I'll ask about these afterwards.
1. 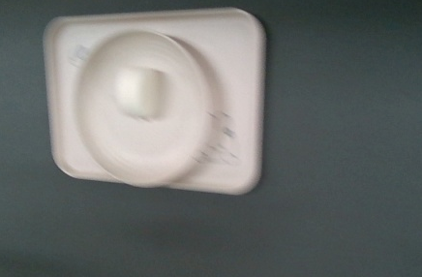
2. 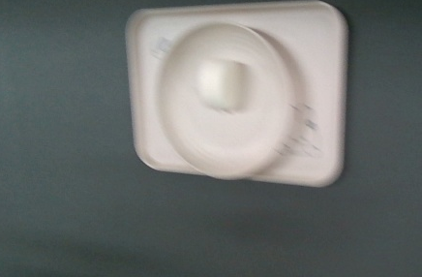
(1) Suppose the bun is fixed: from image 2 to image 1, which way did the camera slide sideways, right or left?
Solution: Right
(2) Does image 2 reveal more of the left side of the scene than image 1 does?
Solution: Yes
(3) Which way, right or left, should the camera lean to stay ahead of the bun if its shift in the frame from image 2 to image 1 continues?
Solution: Left
